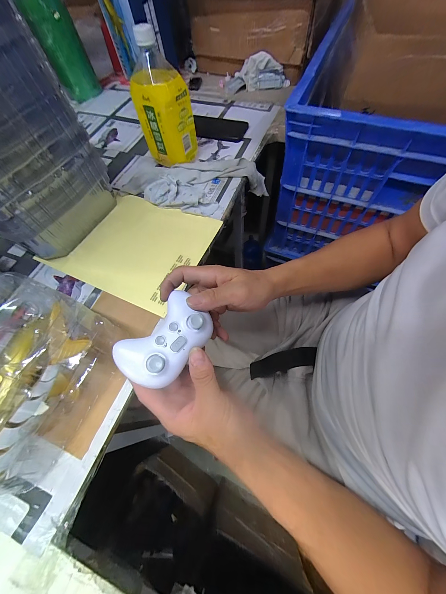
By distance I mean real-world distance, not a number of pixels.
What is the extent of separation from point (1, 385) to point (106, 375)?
10.2 cm

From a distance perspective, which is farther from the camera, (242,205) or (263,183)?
(242,205)

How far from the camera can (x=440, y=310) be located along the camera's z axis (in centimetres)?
17.6

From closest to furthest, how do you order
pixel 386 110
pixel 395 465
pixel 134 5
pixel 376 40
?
1. pixel 395 465
2. pixel 376 40
3. pixel 386 110
4. pixel 134 5

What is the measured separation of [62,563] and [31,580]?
2.9 centimetres

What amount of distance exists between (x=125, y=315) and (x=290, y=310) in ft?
0.946

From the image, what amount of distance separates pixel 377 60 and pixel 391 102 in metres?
0.076

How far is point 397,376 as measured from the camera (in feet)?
0.629

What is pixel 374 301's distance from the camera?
0.905 ft

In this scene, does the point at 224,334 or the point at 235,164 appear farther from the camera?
the point at 235,164

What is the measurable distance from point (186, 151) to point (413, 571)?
26.57 inches

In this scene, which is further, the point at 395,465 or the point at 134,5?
the point at 134,5

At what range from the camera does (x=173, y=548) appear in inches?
22.59

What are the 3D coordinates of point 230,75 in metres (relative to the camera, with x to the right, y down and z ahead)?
(0.023, -0.701, 0.699)

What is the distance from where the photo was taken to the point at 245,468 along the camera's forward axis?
23.5 cm

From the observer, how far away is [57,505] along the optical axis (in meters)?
0.244

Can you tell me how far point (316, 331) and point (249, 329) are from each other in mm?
120

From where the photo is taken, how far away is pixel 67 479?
255 millimetres

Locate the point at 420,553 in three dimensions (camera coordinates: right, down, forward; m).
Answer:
(0.199, 0.259, 0.224)

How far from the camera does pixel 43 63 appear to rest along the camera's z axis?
0.931 ft

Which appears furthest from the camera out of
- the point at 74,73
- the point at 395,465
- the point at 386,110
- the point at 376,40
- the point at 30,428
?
the point at 74,73

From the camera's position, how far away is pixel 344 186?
0.506m

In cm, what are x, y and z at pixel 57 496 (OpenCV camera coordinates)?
(-18.1, 21.9, 24.7)
